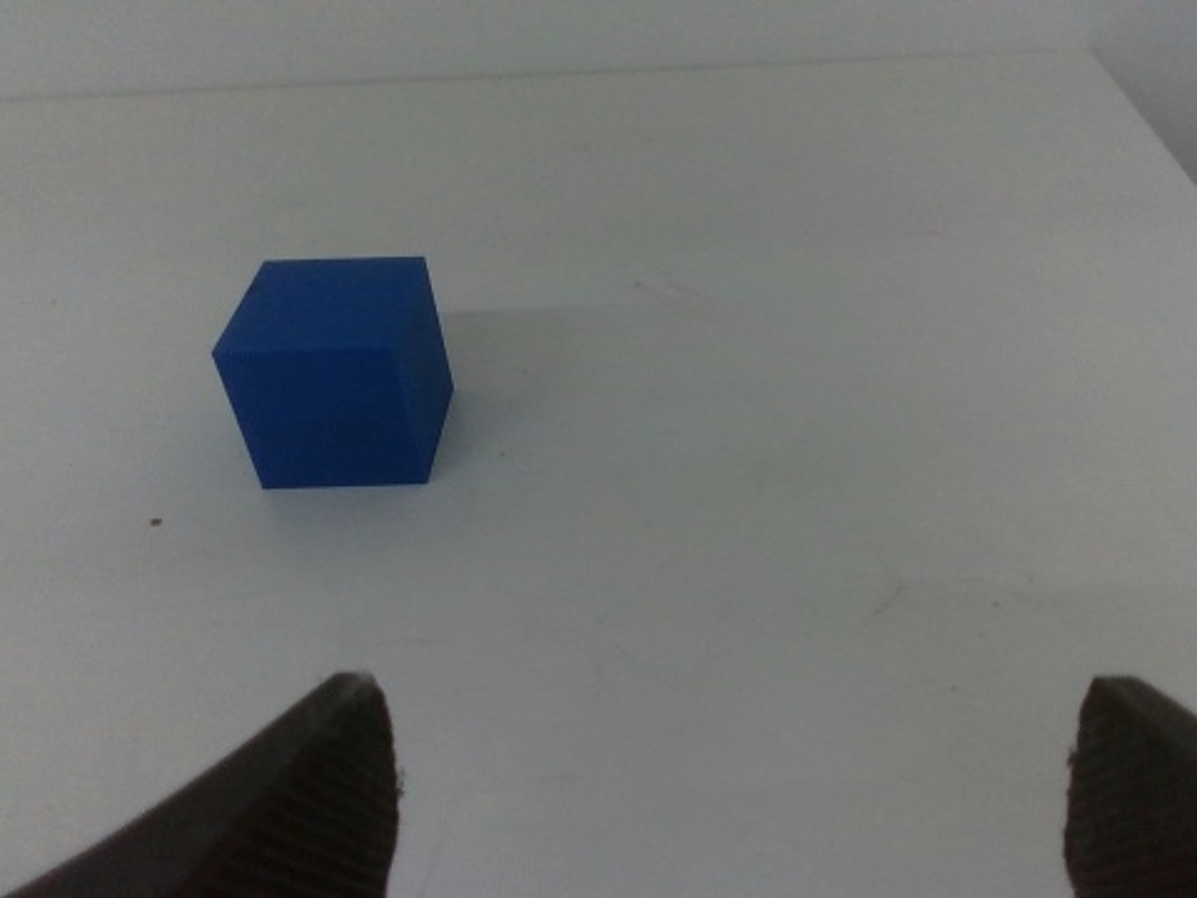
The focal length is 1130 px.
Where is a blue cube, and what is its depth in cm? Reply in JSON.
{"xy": [337, 370], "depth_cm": 31.9}
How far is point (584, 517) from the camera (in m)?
0.336
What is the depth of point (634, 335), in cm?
40.8
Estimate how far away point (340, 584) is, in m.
0.318
